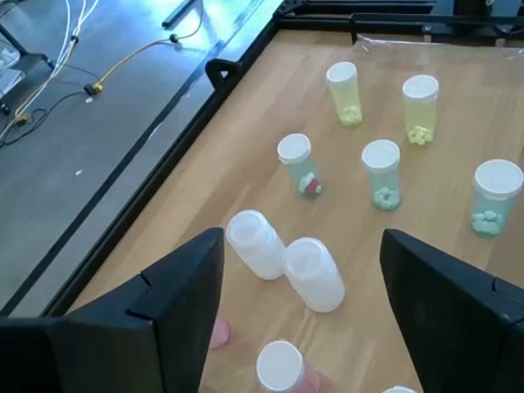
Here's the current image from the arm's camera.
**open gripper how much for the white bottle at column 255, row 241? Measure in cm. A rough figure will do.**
approx. 3 cm

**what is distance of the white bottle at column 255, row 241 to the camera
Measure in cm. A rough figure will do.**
approx. 27 cm

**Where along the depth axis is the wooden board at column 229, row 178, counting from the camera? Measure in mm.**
approx. 587 mm

